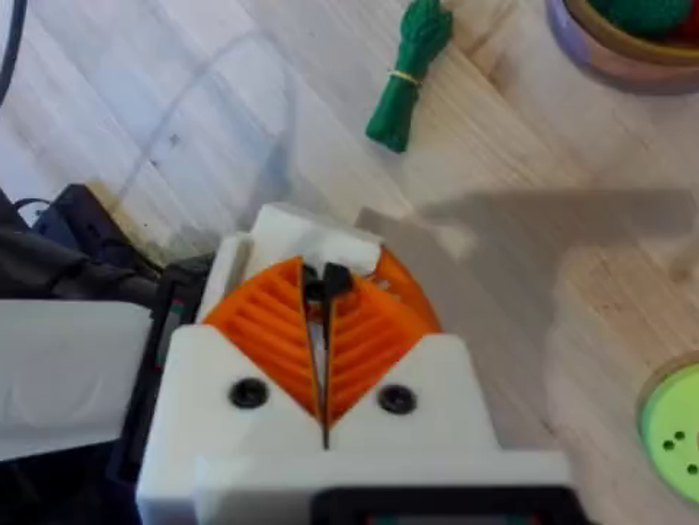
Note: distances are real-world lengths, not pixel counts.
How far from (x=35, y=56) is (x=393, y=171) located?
12.87 inches

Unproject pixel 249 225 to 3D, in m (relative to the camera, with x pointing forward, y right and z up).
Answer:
(0.409, -0.078, 0.029)

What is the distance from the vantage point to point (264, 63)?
39.6 centimetres

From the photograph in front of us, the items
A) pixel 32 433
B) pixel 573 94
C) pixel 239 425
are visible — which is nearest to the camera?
pixel 239 425

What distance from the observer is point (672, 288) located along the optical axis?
0.351m

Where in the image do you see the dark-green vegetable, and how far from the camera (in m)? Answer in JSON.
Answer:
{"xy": [411, 66], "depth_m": 0.352}

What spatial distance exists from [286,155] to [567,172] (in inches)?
7.67

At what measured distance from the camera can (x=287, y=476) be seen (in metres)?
0.109

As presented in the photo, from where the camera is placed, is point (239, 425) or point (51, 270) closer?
point (239, 425)

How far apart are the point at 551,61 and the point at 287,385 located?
30.2 centimetres

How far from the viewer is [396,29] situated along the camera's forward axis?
1.223 ft

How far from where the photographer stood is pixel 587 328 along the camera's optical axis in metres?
0.364

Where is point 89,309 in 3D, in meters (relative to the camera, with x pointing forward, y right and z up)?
(0.203, -0.102, -0.019)

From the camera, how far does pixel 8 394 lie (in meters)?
0.178

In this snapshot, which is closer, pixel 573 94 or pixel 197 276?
pixel 197 276

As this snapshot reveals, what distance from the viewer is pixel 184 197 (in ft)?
1.376

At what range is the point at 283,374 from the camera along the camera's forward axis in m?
0.151

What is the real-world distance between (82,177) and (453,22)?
12.60 inches
